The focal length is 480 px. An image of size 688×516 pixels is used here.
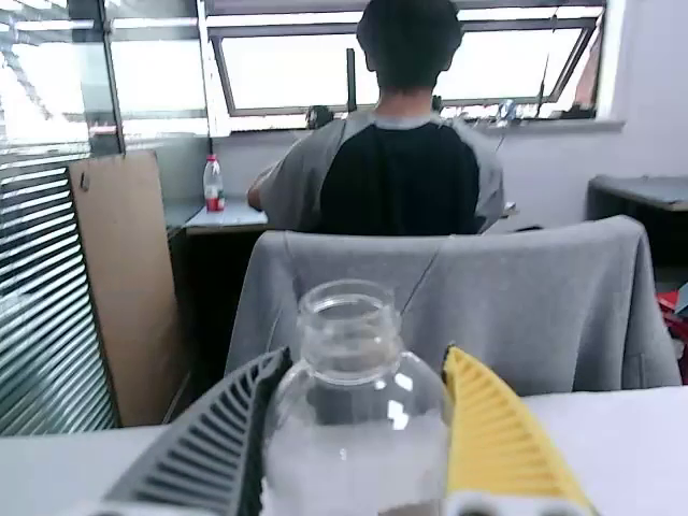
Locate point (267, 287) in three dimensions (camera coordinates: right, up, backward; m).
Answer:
(-0.087, -0.032, -0.536)

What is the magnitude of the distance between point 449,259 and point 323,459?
409mm

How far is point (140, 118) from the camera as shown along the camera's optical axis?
1.147 metres

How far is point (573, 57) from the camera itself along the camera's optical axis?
2111mm

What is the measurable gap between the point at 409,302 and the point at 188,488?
446 mm

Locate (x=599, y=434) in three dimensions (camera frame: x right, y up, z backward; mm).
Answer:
(250, -174, -480)

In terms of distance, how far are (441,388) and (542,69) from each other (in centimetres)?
236.0

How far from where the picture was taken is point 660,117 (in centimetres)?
206.3

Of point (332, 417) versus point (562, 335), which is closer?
point (332, 417)

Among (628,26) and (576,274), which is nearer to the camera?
(576,274)

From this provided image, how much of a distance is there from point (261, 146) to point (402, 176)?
149.6cm

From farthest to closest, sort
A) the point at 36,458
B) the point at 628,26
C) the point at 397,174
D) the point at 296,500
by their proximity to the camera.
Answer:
the point at 628,26, the point at 397,174, the point at 36,458, the point at 296,500

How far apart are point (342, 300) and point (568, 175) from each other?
2297 mm

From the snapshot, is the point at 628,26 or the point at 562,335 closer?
the point at 562,335

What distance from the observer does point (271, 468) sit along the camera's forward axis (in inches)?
3.98

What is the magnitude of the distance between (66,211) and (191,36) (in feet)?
3.041

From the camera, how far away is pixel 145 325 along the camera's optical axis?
45.66 inches

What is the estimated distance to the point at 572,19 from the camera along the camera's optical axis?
2.065 m

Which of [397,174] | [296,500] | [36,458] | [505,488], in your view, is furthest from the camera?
[397,174]

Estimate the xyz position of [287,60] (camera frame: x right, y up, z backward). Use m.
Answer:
(-0.254, 0.861, -2.115)

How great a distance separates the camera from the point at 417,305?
0.516 meters

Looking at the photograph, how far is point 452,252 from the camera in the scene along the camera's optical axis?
48.9cm

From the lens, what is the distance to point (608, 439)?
1.556 feet
